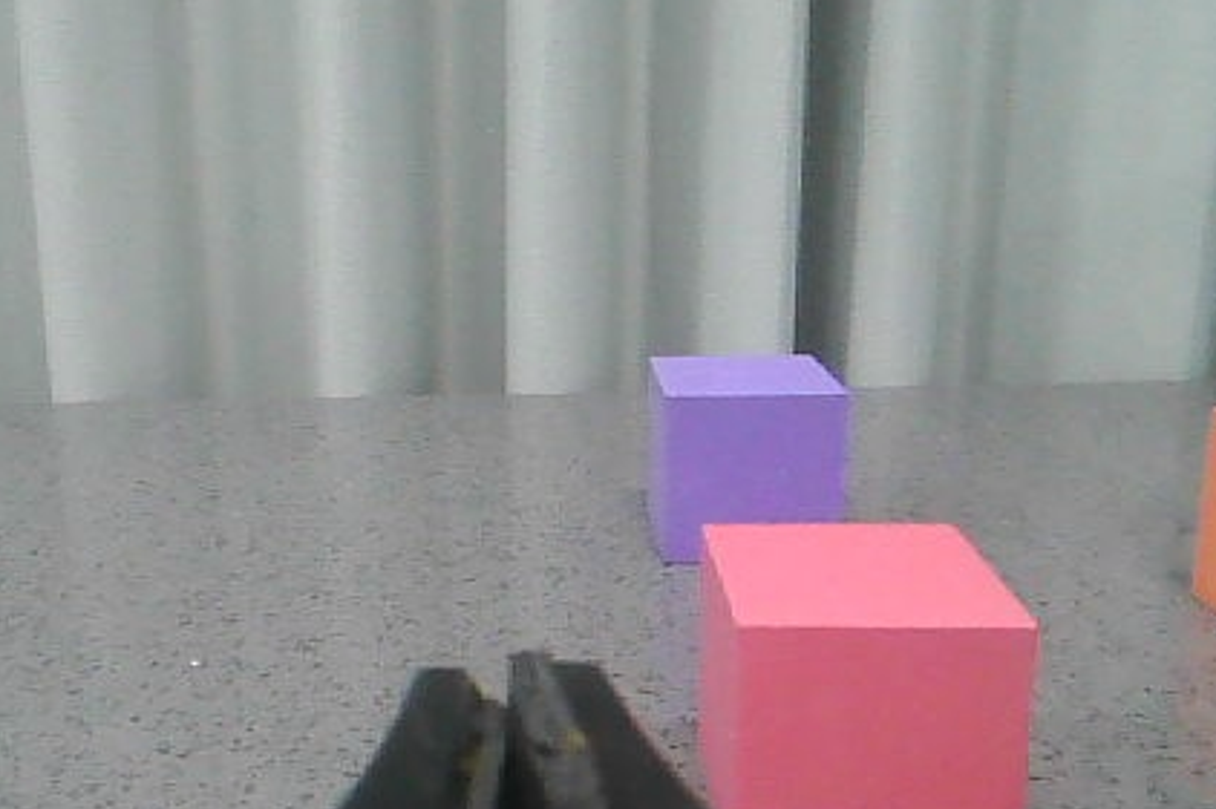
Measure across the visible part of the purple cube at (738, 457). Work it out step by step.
Actual size ≈ 6.4 cm
Opposite edges: (652, 457), (845, 457)
Apparent size = 845 - 652 = 193 px
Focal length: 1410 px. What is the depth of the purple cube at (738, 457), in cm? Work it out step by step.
Depth = focal length × actual size / apparent size = 1410 × 6.4 / 193 = 46.8 cm
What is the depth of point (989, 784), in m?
0.292
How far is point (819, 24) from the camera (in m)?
0.704
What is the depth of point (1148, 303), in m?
0.723
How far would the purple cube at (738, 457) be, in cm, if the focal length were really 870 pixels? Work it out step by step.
Depth = focal length × actual size / apparent size = 870 × 6.4 / 193 = 28.8 cm
